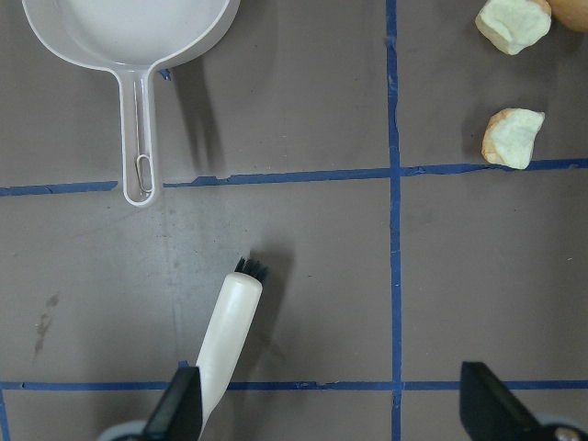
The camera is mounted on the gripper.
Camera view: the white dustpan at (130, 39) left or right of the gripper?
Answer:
Left, no doubt.
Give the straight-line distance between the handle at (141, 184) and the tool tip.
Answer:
Distance is 29.4 centimetres.
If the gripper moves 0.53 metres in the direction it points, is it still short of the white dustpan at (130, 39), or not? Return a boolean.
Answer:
False
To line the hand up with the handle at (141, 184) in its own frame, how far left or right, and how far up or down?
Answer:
Shift 15.4 centimetres left and 6.5 centimetres up.
